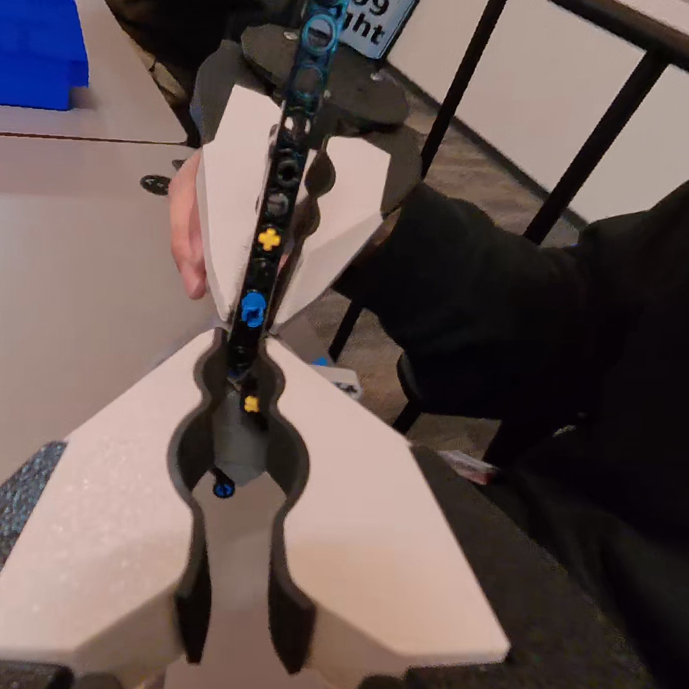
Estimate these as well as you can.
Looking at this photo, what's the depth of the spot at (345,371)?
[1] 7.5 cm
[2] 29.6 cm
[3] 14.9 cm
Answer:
2
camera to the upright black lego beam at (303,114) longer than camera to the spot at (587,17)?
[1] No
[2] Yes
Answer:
1
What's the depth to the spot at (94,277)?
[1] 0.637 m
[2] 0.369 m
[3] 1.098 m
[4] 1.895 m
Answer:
2
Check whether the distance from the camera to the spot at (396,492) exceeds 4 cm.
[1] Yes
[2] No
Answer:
1
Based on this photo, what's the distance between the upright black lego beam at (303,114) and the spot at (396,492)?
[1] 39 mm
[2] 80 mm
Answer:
2
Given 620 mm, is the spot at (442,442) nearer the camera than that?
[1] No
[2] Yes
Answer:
1
